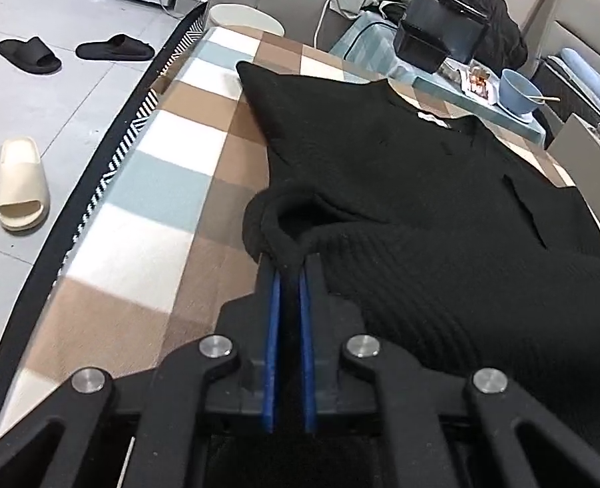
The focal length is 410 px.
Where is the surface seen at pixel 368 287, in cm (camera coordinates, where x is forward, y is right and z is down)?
(15.7, 2.6, 1.7)

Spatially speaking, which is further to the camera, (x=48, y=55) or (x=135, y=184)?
(x=48, y=55)

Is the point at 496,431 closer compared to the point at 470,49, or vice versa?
the point at 496,431

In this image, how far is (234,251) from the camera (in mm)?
311

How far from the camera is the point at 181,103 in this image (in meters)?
0.406

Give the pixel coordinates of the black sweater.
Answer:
(467,222)

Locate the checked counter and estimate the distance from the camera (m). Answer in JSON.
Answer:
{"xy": [181, 168], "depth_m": 0.345}

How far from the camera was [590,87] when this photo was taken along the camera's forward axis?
2409mm

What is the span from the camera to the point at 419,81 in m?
1.074

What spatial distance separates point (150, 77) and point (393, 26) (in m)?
0.944

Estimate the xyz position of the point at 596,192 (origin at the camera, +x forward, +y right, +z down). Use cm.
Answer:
(87.4, 77.5, -9.4)

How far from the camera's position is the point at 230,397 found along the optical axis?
7.4 centimetres

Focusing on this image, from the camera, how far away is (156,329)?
0.245m

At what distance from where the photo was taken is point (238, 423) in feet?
0.234

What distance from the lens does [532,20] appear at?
8.894 feet

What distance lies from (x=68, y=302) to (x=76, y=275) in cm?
2.1

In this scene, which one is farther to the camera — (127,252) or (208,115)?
(208,115)

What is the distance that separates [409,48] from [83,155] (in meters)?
0.989

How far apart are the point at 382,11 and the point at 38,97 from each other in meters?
1.360
